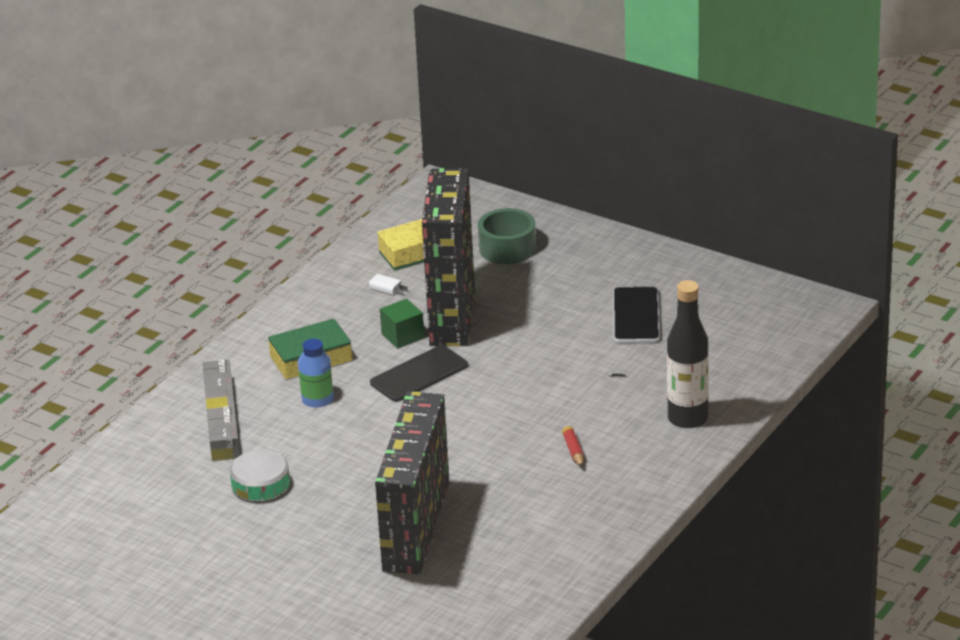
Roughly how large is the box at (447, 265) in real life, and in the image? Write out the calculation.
Real size ≈ 27.1 cm
Edges: (443, 168), (452, 345)
Size in the image = √((452 − 443)² + (345 − 168)²) = 177 px
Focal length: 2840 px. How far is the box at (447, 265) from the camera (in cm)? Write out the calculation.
Depth = focal length × real size ÷ size in the image = 2840 × 27.1 ÷ 177 = 434.8 cm
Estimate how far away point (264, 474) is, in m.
4.05
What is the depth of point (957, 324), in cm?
597.6
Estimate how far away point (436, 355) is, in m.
4.33
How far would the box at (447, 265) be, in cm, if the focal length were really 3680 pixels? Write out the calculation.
Depth = focal length × real size ÷ size in the image = 3680 × 27.1 ÷ 177 = 563.4 cm
